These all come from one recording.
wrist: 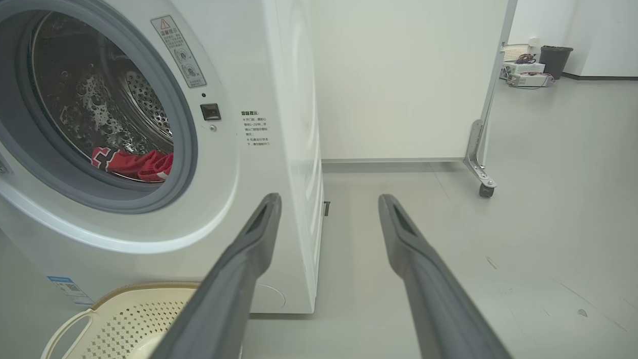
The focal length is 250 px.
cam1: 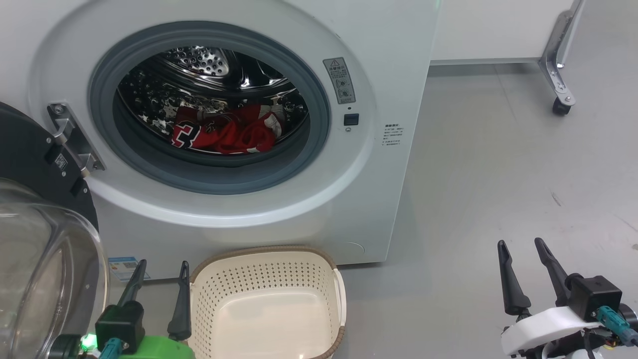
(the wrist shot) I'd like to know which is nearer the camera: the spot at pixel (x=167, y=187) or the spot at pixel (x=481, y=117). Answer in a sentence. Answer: The closer one is the spot at pixel (x=167, y=187).
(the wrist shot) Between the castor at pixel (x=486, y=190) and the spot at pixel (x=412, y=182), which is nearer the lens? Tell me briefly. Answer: the castor at pixel (x=486, y=190)
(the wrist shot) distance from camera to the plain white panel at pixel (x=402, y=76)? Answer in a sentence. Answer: It's 84.8 cm away.
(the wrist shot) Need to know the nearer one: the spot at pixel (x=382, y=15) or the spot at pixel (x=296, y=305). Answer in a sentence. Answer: Pretty sure it's the spot at pixel (x=296, y=305).
